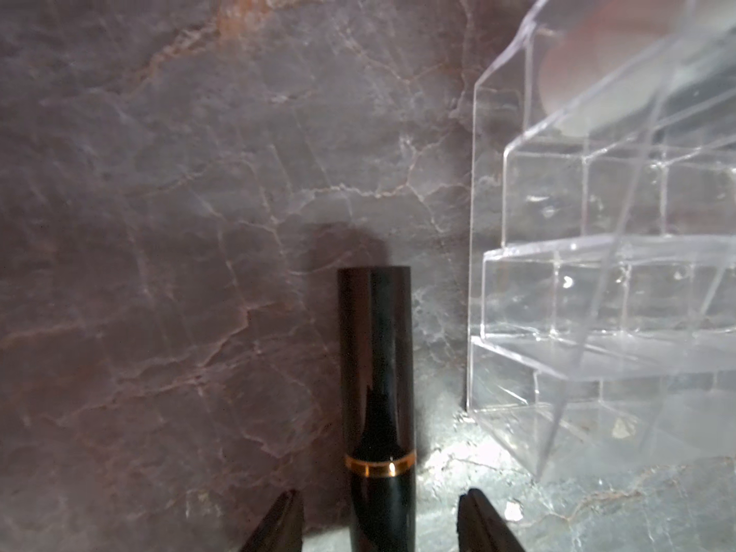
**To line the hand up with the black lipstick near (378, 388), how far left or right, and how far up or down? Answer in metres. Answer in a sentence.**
You'd go 0.001 metres left and 0.032 metres up.

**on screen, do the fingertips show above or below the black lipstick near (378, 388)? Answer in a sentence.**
The fingertips appear below the black lipstick near (378, 388) in the shot.

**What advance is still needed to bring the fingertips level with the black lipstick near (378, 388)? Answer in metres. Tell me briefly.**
Approximately 0.008 metres.

